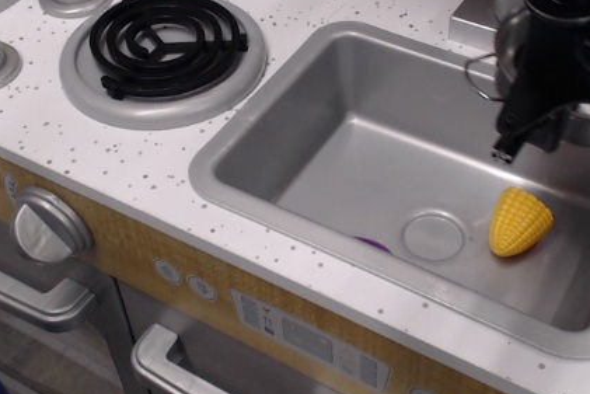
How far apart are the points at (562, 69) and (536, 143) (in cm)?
6.8
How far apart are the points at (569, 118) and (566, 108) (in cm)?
3.4
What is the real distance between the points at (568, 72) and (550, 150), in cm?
6.2
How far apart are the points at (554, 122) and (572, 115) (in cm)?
3.6
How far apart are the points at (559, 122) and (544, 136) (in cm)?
2.8
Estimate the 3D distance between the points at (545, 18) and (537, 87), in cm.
4.1
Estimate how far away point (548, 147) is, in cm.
43.7
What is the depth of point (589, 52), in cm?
37.2
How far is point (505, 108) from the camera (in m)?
0.39
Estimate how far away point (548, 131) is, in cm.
42.0
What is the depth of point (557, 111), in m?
0.41
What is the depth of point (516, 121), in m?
0.39
